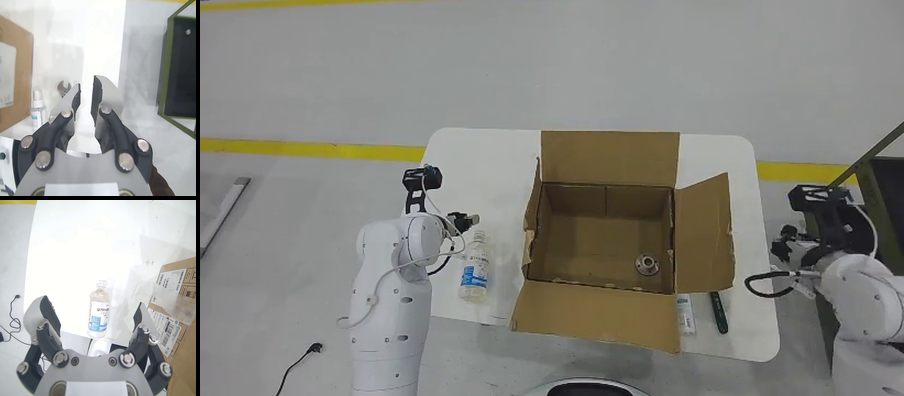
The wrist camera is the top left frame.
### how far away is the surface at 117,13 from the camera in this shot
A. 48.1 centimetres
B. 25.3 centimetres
B.

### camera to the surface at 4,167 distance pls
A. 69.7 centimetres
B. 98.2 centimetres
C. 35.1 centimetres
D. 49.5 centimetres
A.

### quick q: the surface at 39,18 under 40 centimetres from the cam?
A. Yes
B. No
A.

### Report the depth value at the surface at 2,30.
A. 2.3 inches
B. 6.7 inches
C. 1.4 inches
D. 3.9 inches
B.

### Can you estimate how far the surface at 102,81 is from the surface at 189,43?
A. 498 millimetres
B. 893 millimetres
B.

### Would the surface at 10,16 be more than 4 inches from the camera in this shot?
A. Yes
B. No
A.

